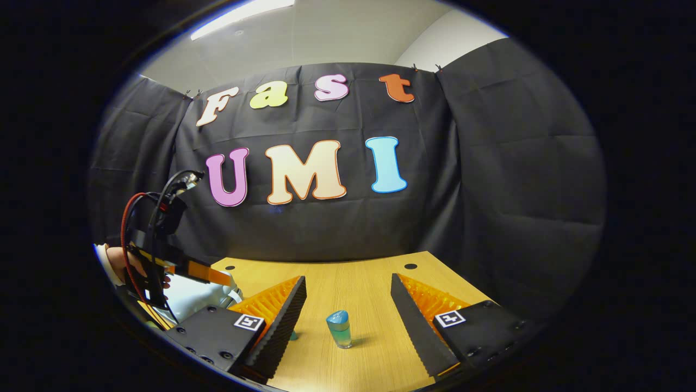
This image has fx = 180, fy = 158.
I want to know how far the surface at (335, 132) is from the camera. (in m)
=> 0.840 metres
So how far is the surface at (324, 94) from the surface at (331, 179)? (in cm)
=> 61.3 centimetres
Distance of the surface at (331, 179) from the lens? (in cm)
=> 82.1 centimetres
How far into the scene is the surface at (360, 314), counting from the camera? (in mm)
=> 419 millimetres
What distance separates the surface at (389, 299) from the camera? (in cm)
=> 49.2 centimetres
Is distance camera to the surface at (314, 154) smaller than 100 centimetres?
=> yes
